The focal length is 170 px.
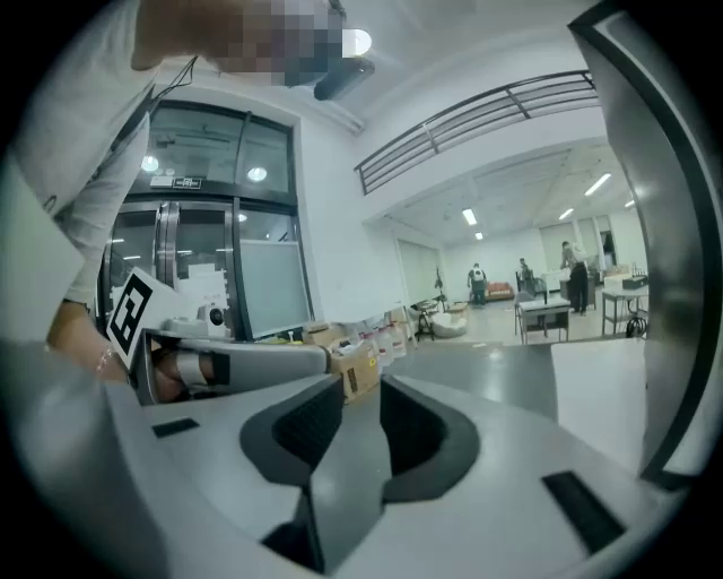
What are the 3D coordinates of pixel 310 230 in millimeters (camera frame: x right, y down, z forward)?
(-808, -881, 2330)

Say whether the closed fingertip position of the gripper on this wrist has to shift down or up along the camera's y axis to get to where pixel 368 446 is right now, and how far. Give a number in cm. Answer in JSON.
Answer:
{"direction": "down", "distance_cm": 101.6}

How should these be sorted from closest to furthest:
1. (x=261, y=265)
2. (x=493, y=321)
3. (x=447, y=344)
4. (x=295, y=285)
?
(x=261, y=265) < (x=295, y=285) < (x=447, y=344) < (x=493, y=321)

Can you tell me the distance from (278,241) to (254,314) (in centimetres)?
111.8

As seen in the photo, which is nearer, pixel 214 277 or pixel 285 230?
pixel 214 277

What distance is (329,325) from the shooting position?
2104 mm

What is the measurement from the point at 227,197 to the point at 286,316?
1.81 metres

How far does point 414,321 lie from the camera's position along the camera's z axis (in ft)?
13.16

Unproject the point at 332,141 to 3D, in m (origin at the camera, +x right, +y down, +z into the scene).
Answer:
(-0.700, -3.168, 2.902)

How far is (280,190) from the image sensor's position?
7.721 ft

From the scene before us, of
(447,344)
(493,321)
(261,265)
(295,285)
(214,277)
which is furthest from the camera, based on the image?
(493,321)

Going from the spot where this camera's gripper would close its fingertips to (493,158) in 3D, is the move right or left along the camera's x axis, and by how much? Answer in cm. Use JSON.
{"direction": "right", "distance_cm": 168.5}

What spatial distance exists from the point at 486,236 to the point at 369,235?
5.33 metres

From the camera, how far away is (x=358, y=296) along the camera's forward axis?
9.445 ft

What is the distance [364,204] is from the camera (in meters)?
3.08

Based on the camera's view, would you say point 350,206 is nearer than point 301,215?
No

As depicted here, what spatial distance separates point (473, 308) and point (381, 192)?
5458 mm

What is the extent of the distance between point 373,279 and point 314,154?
2.61m

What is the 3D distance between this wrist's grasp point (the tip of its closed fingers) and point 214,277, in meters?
2.31

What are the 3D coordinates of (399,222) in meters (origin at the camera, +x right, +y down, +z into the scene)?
(0.882, -1.782, 4.201)

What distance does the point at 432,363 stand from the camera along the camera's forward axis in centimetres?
203.9

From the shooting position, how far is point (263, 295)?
2.05 meters

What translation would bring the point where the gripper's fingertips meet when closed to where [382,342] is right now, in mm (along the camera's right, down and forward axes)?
(243, 667, 2197)

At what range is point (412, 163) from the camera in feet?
8.24

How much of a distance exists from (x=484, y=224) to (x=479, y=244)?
1.54m

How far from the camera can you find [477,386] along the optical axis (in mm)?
1306
